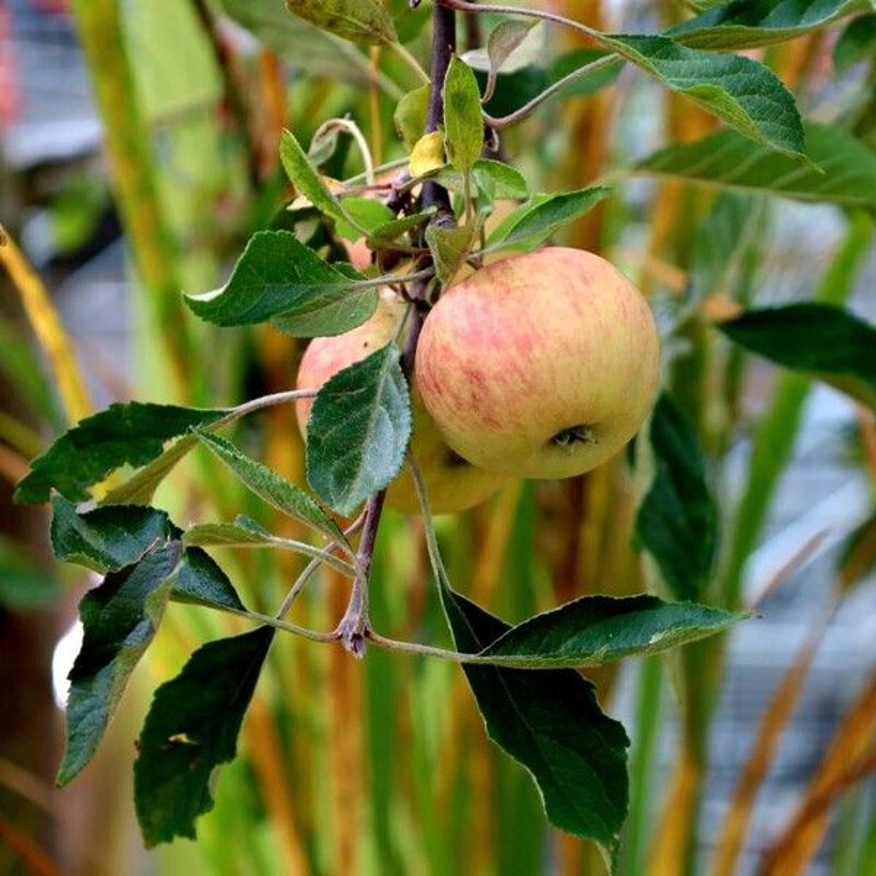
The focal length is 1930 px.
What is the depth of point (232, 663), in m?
0.594
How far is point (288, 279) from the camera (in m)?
0.525
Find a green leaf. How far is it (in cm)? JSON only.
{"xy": [548, 730], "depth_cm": 55.2}
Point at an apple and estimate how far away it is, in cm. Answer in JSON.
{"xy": [539, 364], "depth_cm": 52.7}
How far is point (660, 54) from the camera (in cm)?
54.1
